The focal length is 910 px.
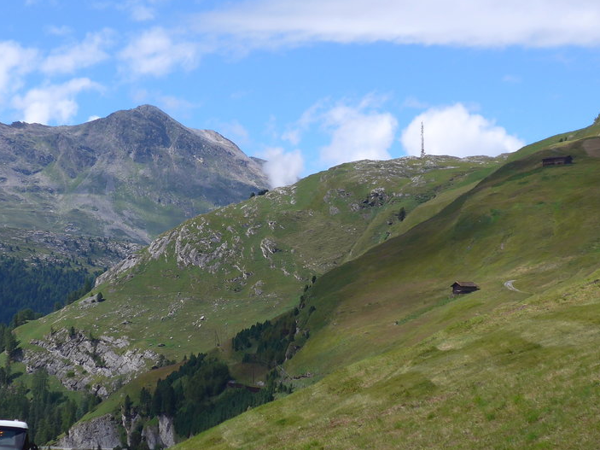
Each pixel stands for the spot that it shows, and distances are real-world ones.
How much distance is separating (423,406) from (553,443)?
1266cm

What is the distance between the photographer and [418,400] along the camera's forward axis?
4261 centimetres

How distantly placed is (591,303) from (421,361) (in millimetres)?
10726

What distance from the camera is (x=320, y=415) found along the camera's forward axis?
163 ft

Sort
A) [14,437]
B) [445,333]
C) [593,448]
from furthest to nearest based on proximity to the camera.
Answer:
[445,333] → [14,437] → [593,448]

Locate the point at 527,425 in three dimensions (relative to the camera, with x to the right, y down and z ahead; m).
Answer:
(7.59, 6.75, 31.17)

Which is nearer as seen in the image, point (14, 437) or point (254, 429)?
point (14, 437)

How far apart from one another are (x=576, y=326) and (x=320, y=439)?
55.1 feet

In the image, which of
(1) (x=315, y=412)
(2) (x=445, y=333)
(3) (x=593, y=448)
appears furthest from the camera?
(2) (x=445, y=333)

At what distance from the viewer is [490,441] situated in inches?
1215

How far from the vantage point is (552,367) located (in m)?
38.9

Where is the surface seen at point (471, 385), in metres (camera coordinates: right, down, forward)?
(7.63, 7.19, 41.39)

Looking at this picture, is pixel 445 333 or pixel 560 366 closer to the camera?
pixel 560 366

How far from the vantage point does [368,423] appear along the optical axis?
133 ft

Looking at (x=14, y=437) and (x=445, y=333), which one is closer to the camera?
(x=14, y=437)

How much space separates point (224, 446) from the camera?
5108 centimetres

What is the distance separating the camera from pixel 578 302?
58.9 meters

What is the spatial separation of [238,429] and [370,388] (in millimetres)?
8225

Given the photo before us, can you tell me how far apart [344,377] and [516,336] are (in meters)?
12.0

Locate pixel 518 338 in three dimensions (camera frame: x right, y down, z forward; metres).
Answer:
(11.96, 6.27, 51.22)

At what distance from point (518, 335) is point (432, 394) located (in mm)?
11074

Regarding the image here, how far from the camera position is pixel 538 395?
112ft

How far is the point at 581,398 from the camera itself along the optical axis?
104ft
